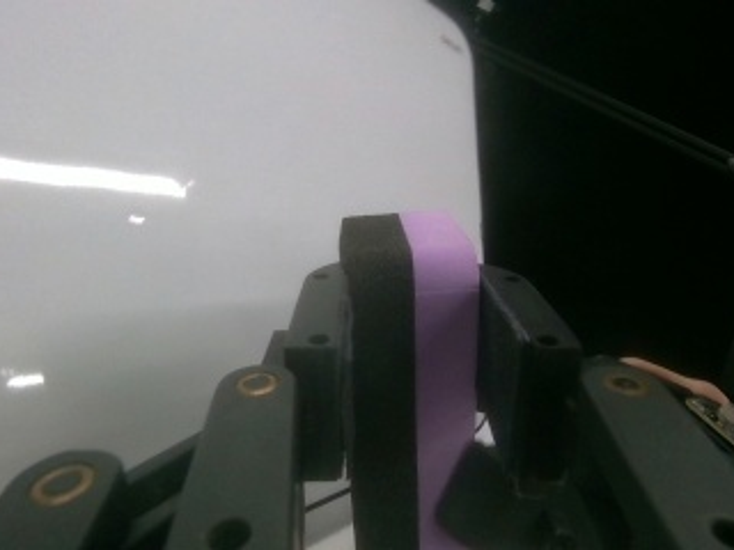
Let me know whether the spot at pixel (462, 168) is farther from the camera than 15 centimetres. (Y/N)
Answer: Y
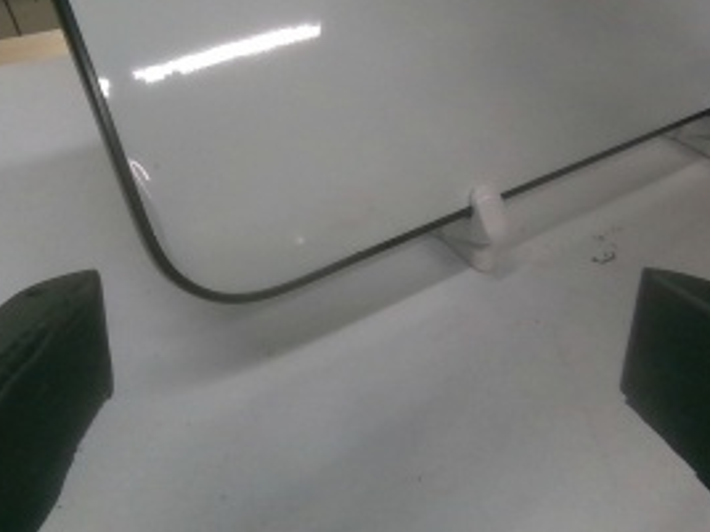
Let me know whether the spot at pixel (671, 70) is farther from the camera than 10 centimetres. (Y/N)
Answer: Y
